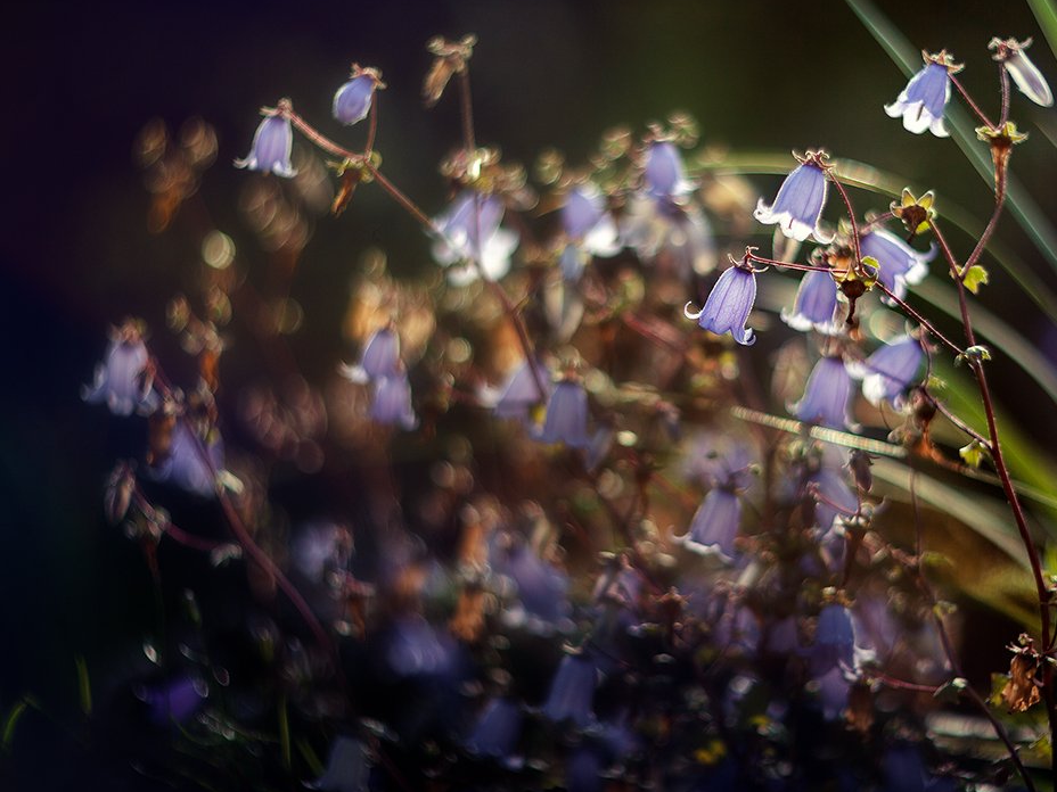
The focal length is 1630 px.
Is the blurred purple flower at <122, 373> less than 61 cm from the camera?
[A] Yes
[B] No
A
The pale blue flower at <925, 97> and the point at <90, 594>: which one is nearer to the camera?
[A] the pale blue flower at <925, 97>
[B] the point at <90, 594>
A
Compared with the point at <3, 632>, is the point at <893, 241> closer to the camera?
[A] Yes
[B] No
A
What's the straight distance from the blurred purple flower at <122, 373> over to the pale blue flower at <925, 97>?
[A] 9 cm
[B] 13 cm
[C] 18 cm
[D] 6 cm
C
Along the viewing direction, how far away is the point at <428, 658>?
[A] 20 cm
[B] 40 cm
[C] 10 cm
B
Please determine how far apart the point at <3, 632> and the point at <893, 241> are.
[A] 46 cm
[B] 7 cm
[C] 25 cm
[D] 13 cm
C
